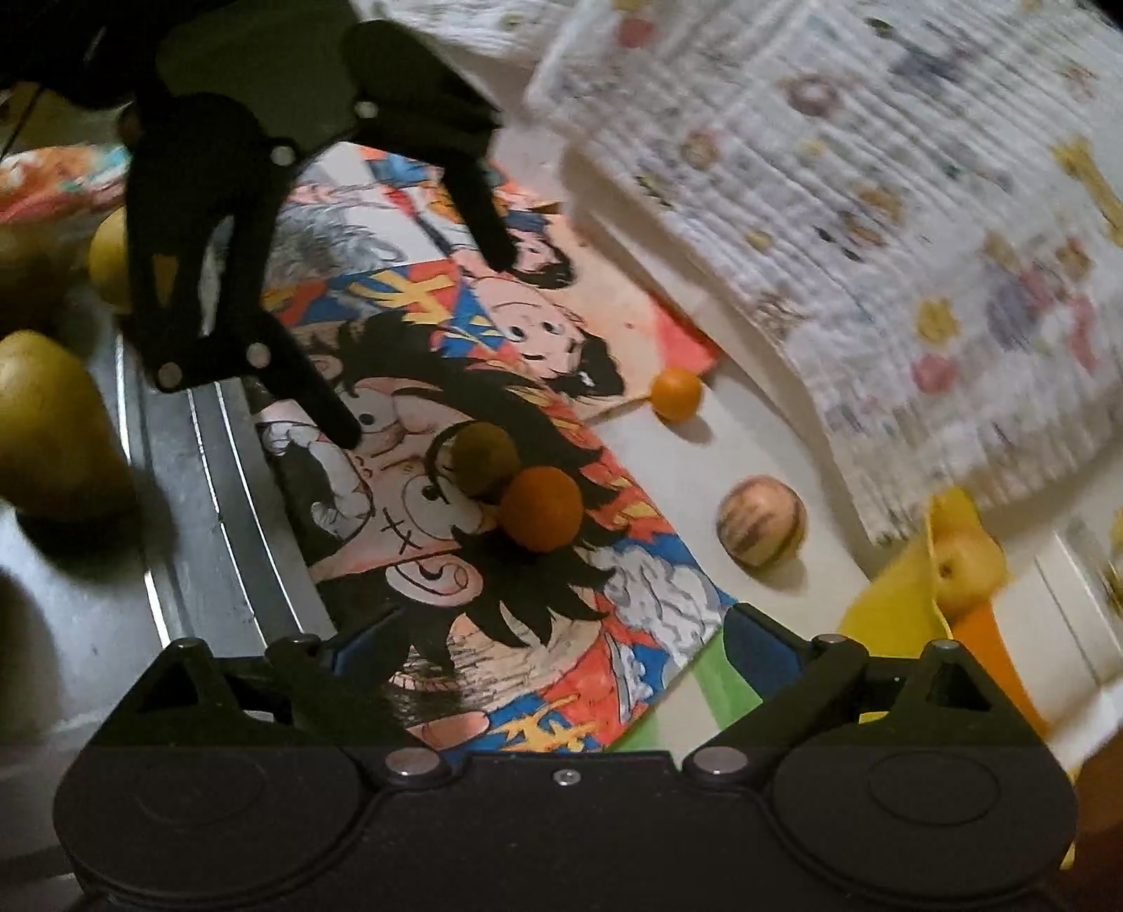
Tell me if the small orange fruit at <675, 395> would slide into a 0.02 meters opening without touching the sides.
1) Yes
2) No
2) No
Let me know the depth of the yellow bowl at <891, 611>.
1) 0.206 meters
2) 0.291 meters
1) 0.206 meters
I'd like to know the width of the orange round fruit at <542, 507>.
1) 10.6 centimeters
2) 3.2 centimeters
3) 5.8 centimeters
2) 3.2 centimeters
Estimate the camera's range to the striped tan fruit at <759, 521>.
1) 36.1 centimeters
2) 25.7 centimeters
2) 25.7 centimeters
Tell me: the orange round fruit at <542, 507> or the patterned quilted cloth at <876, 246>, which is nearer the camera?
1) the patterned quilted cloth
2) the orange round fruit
2) the orange round fruit
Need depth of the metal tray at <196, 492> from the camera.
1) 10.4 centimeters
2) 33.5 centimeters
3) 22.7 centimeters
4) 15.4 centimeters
4) 15.4 centimeters
